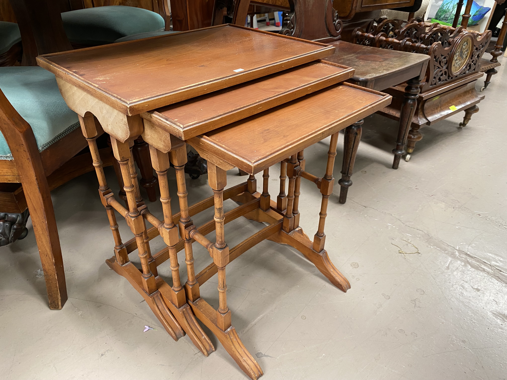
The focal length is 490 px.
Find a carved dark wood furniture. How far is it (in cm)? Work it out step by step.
Location: (439, 73)
Endpoints: (399, 21), (468, 121)
Apparent span = √((468 − 399)² + (121 − 21)²) = 121 px
Physical span ≈ 46.4 cm
Depth = focal length × physical span / apparent span = 490 × 46.4 / 121 = 187.9 cm
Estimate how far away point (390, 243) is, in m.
1.446
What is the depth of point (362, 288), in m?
1.293
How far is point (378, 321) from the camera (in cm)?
120.2
